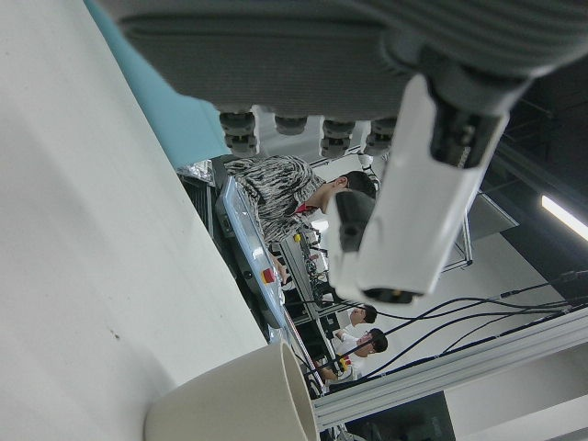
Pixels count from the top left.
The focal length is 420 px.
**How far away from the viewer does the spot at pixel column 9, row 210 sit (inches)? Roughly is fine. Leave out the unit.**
8

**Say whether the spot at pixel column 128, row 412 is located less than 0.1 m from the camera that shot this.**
Nope.

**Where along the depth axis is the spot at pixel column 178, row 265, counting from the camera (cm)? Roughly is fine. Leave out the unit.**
42

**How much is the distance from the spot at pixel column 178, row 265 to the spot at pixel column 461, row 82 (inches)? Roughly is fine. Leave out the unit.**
15

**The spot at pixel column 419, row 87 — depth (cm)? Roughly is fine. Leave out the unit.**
7

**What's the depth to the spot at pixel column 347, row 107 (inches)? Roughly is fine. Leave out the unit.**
4

